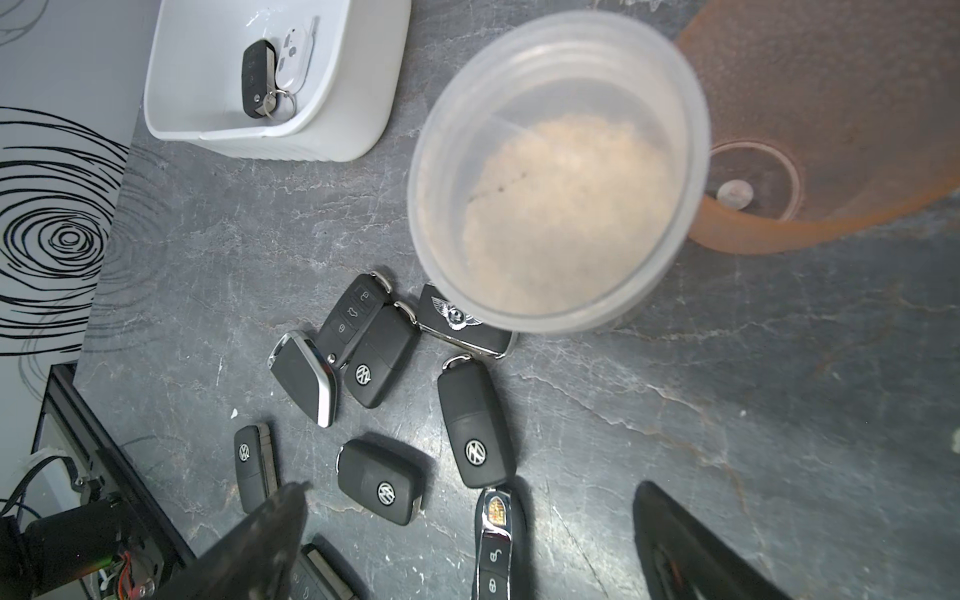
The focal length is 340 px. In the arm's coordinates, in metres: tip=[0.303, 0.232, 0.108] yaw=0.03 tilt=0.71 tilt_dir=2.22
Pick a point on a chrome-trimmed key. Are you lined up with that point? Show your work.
Chrome-trimmed key: pixel (496, 539)
Going straight down, the gripper lands at: (553, 415)
Error right in the picture ≈ -0.028 m
Error up in the picture ≈ -0.059 m
Picture right, in the arm's axes = (cos(yaw), sin(yaw)) = (cos(0.03), sin(0.03)) = (1.000, 0.030)
Picture up, in the arm's axes = (-sin(yaw), cos(yaw)) = (-0.030, 1.000)
Move = error right × picture right + error up × picture up = -0.028 × (1.000, 0.030) + (-0.059) × (-0.030, 1.000) = (-0.026, -0.060) m
New position = tip + move = (0.303, 0.232) + (-0.026, -0.060) = (0.277, 0.172) m
Length of the move = √((-0.026)² + (-0.060)²) = 0.065 m
Lined up (within 0.02 m)? 0.065 ≥ 0.02, so no
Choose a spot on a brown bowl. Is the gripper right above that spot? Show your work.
Brown bowl: pixel (832, 104)
Going straight down, the gripper lands at: (553, 415)
Error right in the picture ≈ 0.109 m
Error up in the picture ≈ 0.118 m
Picture right, in the arm's axes = (cos(yaw), sin(yaw)) = (cos(0.03), sin(0.03)) = (1.000, 0.030)
Picture up, in the arm's axes = (-sin(yaw), cos(yaw)) = (-0.030, 1.000)
Move = error right × picture right + error up × picture up = 0.109 × (1.000, 0.030) + 0.118 × (-0.030, 1.000) = (0.105, 0.121) m
New position = tip + move = (0.303, 0.232) + (0.105, 0.121) = (0.408, 0.353) m
Length of the move = √(0.105² + 0.121²) = 0.160 m
Lined up (within 0.02 m)? 0.160 ≥ 0.02, so no
